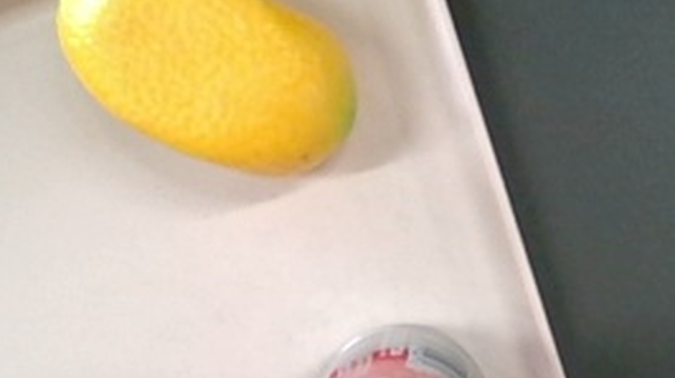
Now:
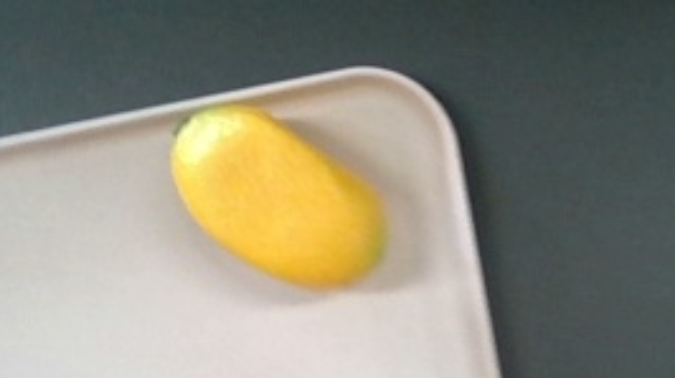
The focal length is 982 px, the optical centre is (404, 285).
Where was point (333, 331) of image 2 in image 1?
[308, 229]
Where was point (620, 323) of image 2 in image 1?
out of view
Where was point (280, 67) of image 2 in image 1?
out of view
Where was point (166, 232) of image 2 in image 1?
[78, 133]
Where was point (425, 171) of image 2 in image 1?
[396, 4]
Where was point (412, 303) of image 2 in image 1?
[403, 179]
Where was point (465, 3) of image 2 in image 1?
out of view
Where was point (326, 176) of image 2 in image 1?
[261, 18]
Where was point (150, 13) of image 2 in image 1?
out of view
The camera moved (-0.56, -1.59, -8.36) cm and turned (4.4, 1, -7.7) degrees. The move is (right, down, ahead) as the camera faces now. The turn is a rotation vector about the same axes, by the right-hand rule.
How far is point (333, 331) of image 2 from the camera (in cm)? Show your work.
Same point in image 1: (308, 229)
Lens distortion: small
Without the rotation = (308, 229) rotated by (-4.4, -1, 7.7) degrees = (294, 291)
Shift in y = 291 - 331 = -40 px
Pixels from centre = 291 - 285 = 6 px
Depth = (focal length * move down - pixels from centre * move ahead) / shift = (982 * (-1.59) - 6 * (-8.36)) / (-40) = (-1561.38 - (-50.16)) / (-40) = -1511.22 / (-40) = 37.8 cm
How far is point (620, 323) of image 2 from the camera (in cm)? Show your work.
Same point in image 1: out of view, so can't triangulate
Depth ~ 37.0 cm
